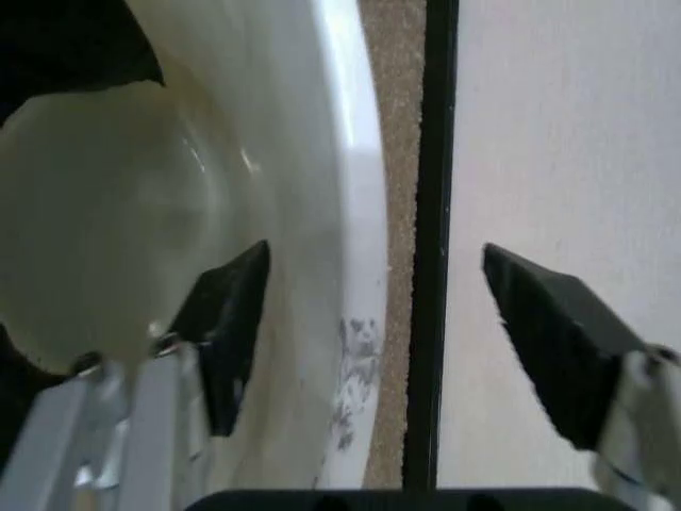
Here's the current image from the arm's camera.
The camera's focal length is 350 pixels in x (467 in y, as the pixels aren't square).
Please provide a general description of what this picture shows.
The picture shows a close view past dark-tipped gripper fingers of a white, curved, basin-like object beside a speckled brown strip, a black strip and a pale flat surface.
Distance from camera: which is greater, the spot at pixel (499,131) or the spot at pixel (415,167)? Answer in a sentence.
Between the spot at pixel (499,131) and the spot at pixel (415,167), the object deeper in the scene is the spot at pixel (415,167).
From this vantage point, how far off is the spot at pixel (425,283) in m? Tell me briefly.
The depth of the spot at pixel (425,283) is 0.363m.
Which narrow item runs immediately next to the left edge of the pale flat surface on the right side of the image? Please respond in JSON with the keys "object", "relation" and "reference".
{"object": "black strip", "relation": "next to", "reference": "pale flat surface"}
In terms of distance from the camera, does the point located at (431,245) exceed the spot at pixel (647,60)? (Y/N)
Y
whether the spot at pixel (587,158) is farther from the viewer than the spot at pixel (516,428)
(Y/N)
N
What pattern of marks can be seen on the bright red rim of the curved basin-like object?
The rim is white rather than bright red, and it bears dark, irregular smudges near its lower part.
